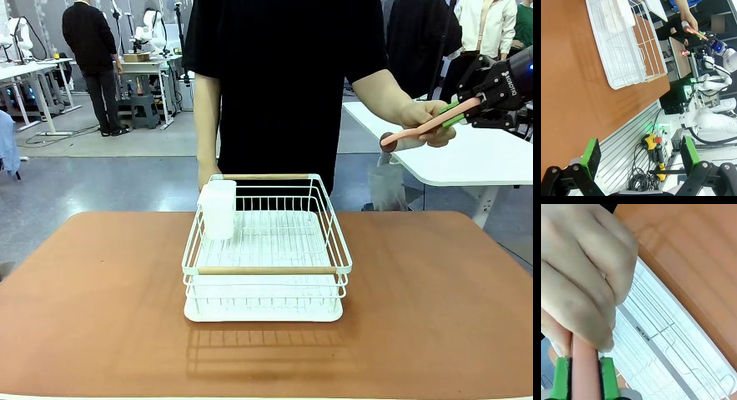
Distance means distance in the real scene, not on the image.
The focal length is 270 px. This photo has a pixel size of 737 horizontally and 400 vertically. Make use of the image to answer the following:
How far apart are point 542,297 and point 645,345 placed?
50.4 cm

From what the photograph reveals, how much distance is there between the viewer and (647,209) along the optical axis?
1.652ft

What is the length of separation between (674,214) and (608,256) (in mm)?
326

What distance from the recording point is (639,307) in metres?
0.59

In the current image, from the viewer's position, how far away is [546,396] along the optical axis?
10.9cm

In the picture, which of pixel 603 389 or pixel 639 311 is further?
pixel 639 311

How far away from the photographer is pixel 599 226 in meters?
0.18

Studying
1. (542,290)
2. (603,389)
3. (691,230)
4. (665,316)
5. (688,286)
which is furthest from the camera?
(665,316)

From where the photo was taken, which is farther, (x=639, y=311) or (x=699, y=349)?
(x=639, y=311)

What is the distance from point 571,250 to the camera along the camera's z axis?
0.575 feet

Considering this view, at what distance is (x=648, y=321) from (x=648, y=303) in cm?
4.7

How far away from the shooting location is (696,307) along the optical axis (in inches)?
20.29

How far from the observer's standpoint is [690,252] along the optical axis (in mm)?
480

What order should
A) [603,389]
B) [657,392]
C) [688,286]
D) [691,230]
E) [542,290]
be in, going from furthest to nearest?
[657,392]
[688,286]
[691,230]
[542,290]
[603,389]

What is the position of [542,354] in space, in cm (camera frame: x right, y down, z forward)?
(-133.1, 73.7, 349.6)

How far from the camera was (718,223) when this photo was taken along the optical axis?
421 millimetres

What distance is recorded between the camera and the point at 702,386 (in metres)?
0.57

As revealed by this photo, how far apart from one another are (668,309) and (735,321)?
0.463 ft

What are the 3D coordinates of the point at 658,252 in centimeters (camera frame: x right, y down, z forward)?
(4.1, -9.9, 52.7)

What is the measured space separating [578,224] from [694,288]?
1.178ft

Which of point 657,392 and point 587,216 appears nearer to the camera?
point 587,216

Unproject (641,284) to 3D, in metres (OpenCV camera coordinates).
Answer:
(0.005, -0.037, 0.561)

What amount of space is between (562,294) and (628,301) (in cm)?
43.7
